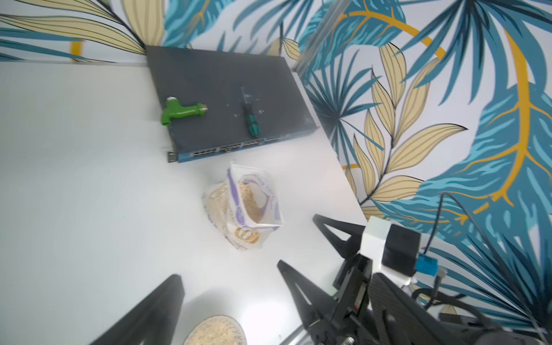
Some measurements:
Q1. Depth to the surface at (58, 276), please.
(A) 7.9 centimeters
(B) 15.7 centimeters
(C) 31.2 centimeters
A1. C

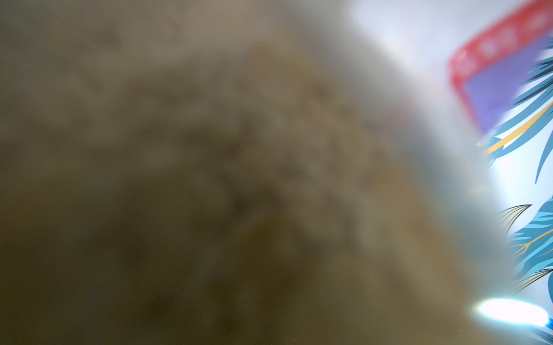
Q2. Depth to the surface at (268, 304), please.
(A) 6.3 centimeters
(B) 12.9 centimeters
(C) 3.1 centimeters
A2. A

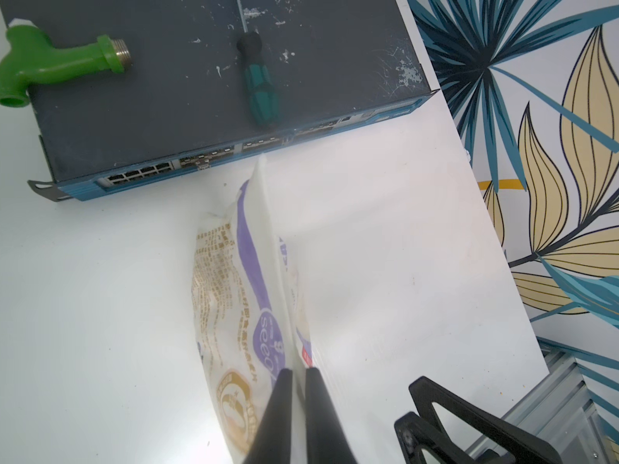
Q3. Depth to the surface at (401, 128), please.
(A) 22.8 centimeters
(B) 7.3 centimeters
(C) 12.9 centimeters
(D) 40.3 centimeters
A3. D

